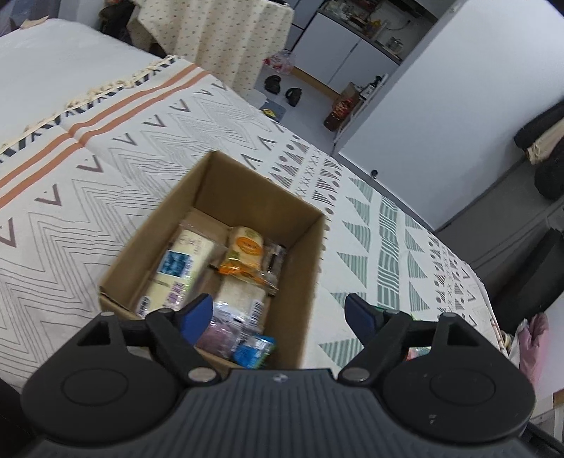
How much is the distance from the orange-labelled packet at x=246, y=254 to the box at x=302, y=267? Round it.

6 centimetres or so.

What depth would a depth sensor at the camera report for point x=406, y=157? Round it.

142 centimetres.

Report the point-to-point distance between point x=396, y=50 and the blue label at x=179, y=267. Round it.

301 centimetres

Can you tell how far the box at x=302, y=267 is from the camera? Round it.

Close to 28 centimetres.

